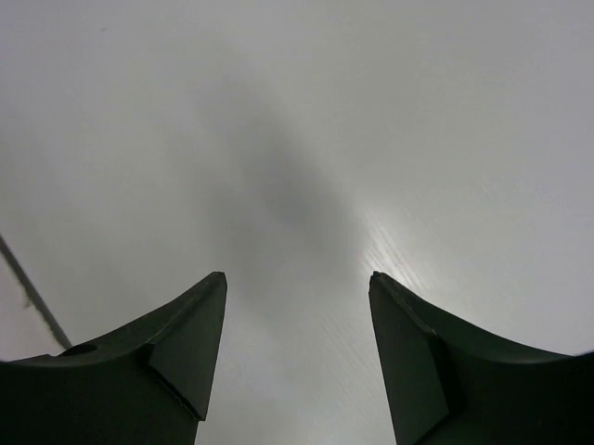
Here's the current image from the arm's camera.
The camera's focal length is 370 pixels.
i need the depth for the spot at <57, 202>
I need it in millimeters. 362mm
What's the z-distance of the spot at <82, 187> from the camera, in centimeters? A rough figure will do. 36cm
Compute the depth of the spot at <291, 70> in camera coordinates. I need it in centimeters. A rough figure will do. 34cm
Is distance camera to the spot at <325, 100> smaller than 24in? Yes
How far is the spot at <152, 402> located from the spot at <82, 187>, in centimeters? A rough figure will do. 35cm
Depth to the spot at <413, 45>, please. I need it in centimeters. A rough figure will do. 33cm
